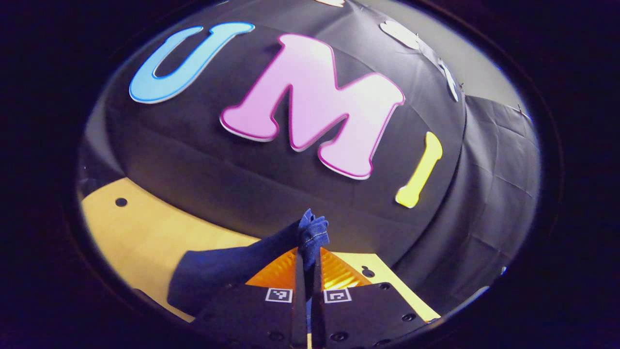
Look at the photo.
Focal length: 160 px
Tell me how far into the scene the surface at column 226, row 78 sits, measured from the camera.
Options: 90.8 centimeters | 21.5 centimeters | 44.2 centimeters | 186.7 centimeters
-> 21.5 centimeters
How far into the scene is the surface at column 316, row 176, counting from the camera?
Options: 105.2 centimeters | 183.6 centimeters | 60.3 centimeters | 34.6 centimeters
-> 34.6 centimeters
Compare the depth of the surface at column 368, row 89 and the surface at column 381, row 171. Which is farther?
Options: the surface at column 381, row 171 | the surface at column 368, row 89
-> the surface at column 381, row 171
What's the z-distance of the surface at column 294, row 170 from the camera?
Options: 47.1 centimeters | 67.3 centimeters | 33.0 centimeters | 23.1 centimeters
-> 33.0 centimeters
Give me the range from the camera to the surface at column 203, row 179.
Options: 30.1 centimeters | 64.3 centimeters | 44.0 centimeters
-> 30.1 centimeters
